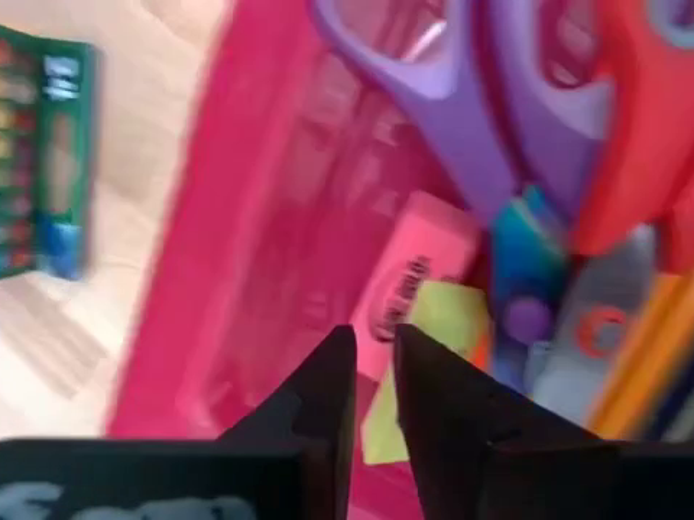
<question>Estimate the distance from the camera to the pink eraser at (405,282).</question>
<answer>11.8 centimeters</answer>
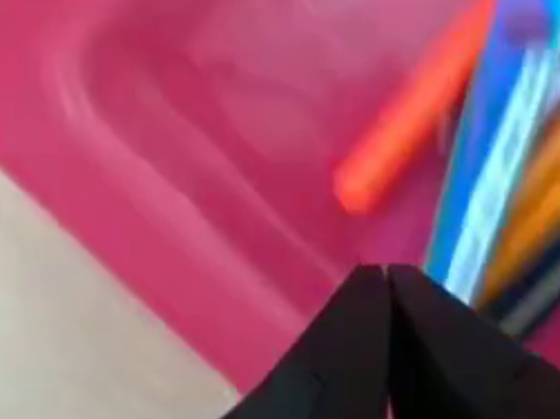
<question>Estimate the distance from the camera to the translucent pink plastic case at (264,166).</question>
<answer>17.0 centimeters</answer>
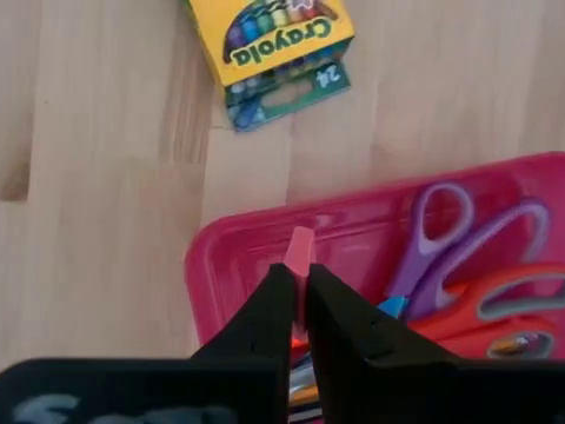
<question>Estimate the distance from the camera to the small pink eraser at (300,249).</question>
<answer>11.6 centimeters</answer>
